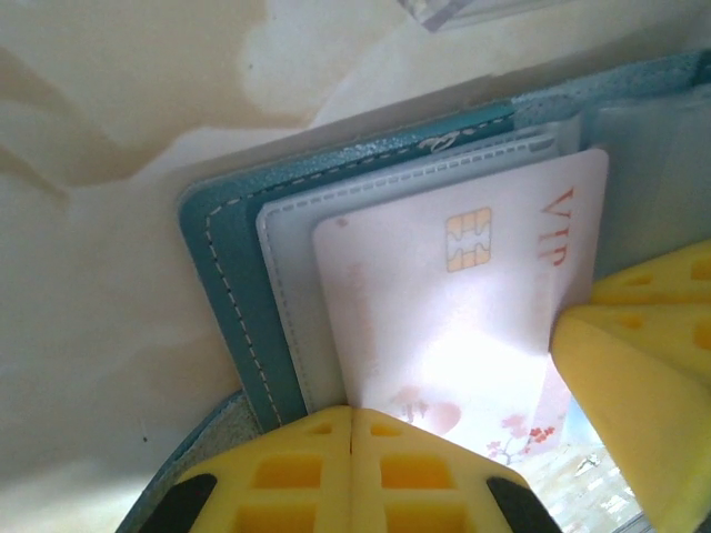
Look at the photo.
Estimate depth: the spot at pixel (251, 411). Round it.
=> ~8 centimetres
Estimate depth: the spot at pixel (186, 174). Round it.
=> ~6 centimetres
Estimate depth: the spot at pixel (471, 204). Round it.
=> ~7 centimetres
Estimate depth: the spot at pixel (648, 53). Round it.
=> ~9 centimetres
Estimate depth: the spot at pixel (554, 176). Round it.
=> ~8 centimetres
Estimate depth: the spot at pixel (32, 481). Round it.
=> ~7 centimetres
